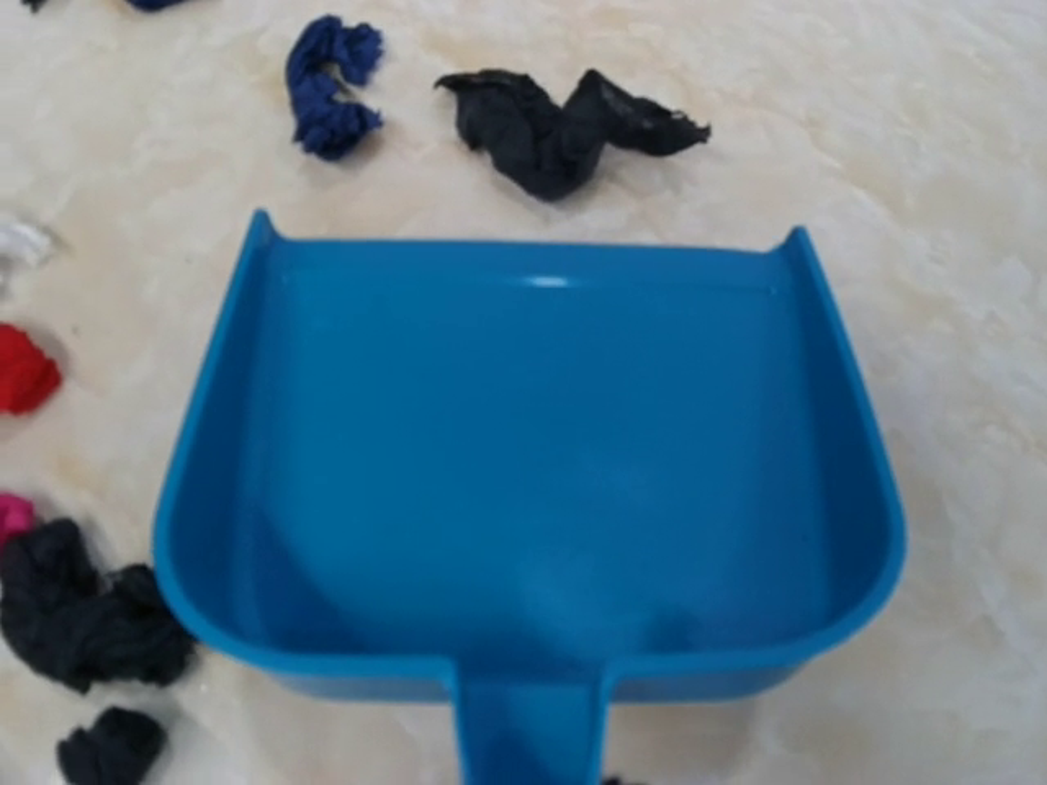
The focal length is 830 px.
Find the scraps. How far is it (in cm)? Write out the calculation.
Location: (557, 130)
Opposite edges: (458, 134), (709, 134)
Apparent size = 709 − 458 = 251 px
Real size ≈ 7.5 cm
Distance from the camera = focal length × real size ÷ apparent size = 830 × 7.5 ÷ 251 = 24.8 cm
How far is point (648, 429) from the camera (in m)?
0.156
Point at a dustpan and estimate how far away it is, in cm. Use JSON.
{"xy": [540, 473], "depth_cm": 15.0}
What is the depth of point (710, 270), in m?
0.177
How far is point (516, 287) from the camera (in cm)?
17.4
